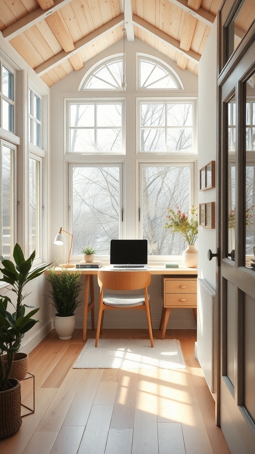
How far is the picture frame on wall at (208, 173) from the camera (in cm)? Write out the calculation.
Opposite edges: (209, 161), (209, 189)
Physical size ≈ 21.1 cm
Size in the image = 189 − 161 = 28 px
Focal length ≈ 380 px
Depth = focal length × physical size / size in the image = 380 × 21.1 / 28 = 286.4 cm
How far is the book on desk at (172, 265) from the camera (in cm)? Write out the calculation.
Opposite edges: (164, 265), (178, 265)
Physical size ≈ 15.4 cm
Size in the image = 178 − 164 = 14 px
Depth = focal length × physical size / size in the image = 380 × 15.4 / 14 = 418.0 cm
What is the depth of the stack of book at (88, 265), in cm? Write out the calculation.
Opposite edges: (75, 265), (102, 264)
Physical size ≈ 29.8 cm
Size in the image = √((102 − 75)² + (265 − 264)²) = 27 px
Depth = focal length × physical size / size in the image = 380 × 29.8 / 27 = 419.4 cm
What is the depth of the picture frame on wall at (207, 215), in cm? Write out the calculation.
Opposite edges: (207, 202), (207, 228)
Physical size ≈ 19.7 cm
Size in the image = 228 − 202 = 26 px
Depth = focal length × physical size / size in the image = 380 × 19.7 / 26 = 287.9 cm
